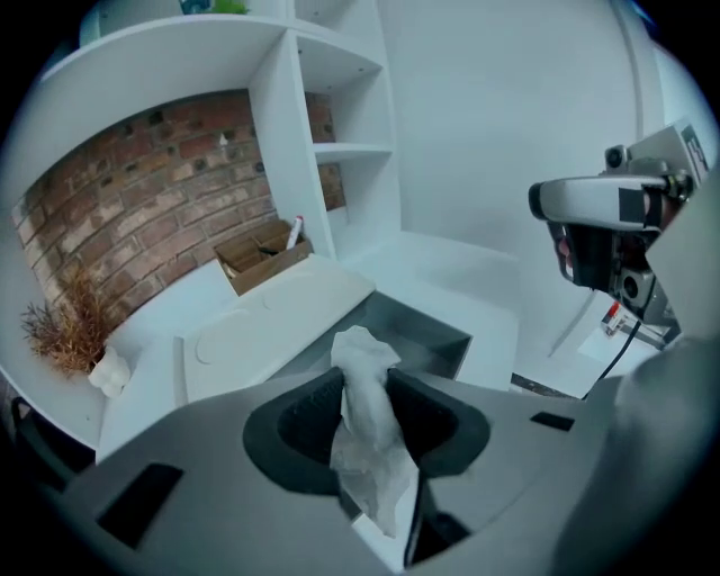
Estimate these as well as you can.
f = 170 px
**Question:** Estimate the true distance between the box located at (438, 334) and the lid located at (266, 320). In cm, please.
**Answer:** ~19.1 cm

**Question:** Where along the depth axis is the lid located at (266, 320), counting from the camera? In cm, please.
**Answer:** ~17.4 cm

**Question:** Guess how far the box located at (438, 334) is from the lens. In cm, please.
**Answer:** ~17.1 cm

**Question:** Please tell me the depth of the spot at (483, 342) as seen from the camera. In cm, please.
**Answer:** ~19.1 cm

